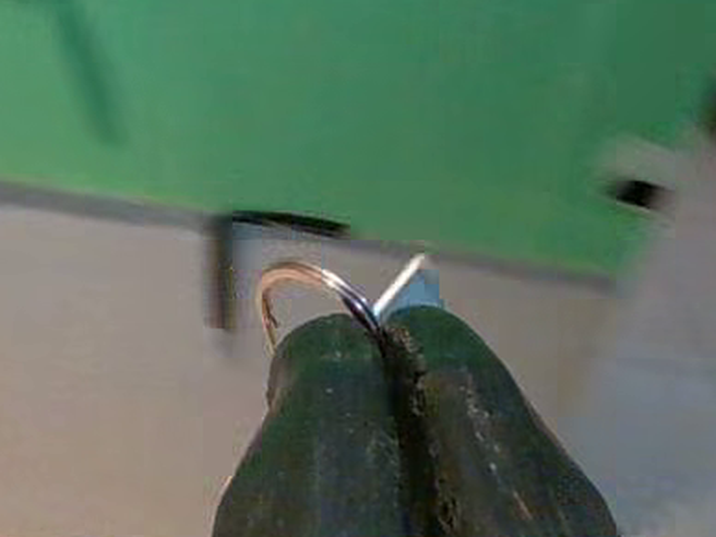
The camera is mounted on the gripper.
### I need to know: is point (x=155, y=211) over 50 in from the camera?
no

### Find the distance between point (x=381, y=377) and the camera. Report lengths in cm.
7.7 cm, roughly.

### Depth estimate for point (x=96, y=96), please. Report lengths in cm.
46.8 cm.

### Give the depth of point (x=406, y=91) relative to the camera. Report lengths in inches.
I'd say 18.2 in.

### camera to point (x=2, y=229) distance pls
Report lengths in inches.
I'd say 21.1 in.

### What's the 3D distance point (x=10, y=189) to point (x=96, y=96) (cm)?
It's about 10.6 cm.

